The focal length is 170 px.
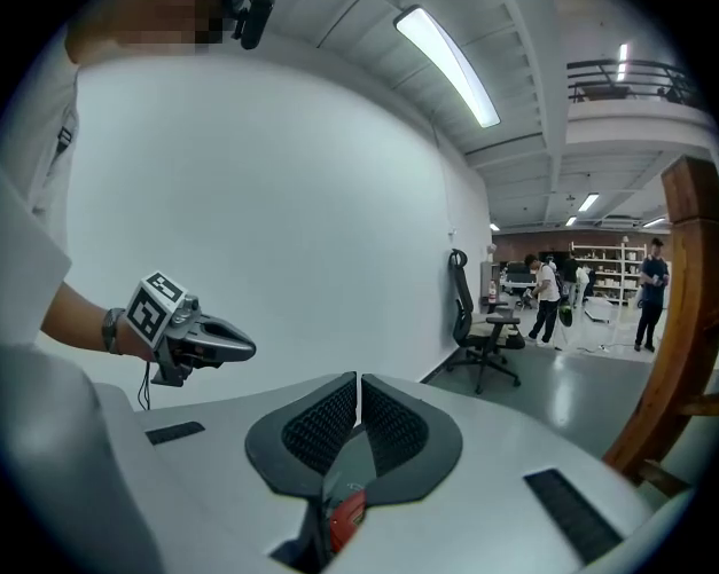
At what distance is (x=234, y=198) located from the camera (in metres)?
0.489

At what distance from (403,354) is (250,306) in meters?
0.958

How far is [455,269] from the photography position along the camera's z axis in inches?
52.39

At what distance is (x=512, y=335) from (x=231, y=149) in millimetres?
1905

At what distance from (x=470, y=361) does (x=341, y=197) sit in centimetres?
170.5

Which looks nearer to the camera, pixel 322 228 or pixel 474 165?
pixel 322 228

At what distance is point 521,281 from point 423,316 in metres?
4.498

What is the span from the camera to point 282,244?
0.613 m

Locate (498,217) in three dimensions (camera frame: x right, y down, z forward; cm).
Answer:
(420.4, -213.2, 420.2)

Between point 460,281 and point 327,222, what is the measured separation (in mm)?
1135

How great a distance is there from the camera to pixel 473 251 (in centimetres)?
188.4

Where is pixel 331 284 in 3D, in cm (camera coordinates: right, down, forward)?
(-12.1, -1.0, 75.6)

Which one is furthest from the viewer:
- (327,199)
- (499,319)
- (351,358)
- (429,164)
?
(429,164)

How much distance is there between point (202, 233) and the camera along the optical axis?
439mm

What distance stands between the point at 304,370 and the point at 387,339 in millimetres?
508

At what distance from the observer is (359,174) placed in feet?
2.641

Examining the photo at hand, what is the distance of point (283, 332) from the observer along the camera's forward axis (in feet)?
2.108

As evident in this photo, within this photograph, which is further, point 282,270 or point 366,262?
point 366,262

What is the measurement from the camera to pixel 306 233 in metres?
0.669

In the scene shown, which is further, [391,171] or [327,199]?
[391,171]

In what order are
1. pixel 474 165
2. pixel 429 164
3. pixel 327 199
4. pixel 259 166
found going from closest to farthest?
pixel 259 166, pixel 327 199, pixel 429 164, pixel 474 165

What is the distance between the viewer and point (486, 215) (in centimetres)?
239.9

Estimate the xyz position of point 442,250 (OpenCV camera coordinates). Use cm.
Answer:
(69.1, -30.8, 135.1)
